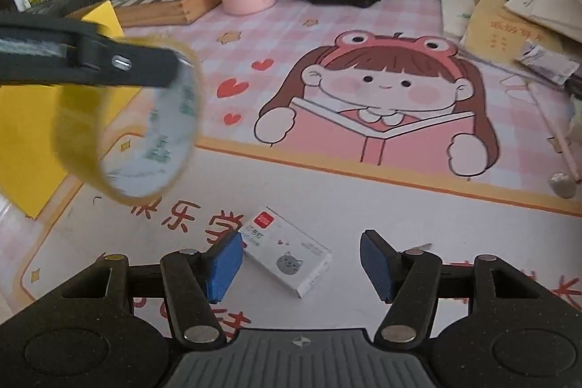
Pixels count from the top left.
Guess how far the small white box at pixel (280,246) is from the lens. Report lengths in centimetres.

18.6cm.

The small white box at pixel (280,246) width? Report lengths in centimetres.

3.0cm.

